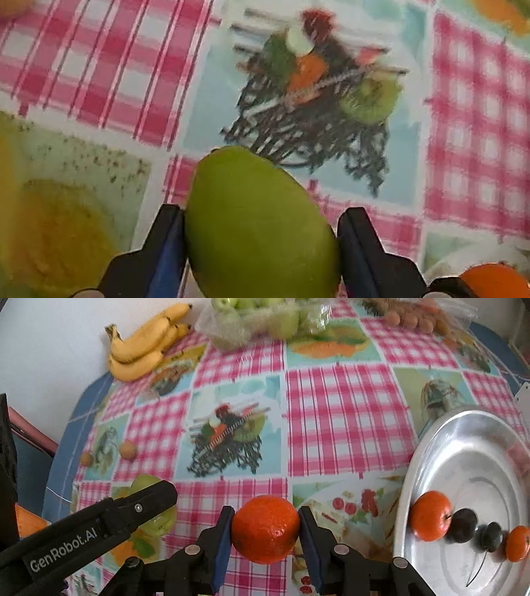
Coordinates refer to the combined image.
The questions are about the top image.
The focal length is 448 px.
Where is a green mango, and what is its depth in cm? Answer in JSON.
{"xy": [261, 245], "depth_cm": 10.3}
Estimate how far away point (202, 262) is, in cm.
10.9
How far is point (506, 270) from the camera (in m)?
0.141
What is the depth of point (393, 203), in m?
0.201
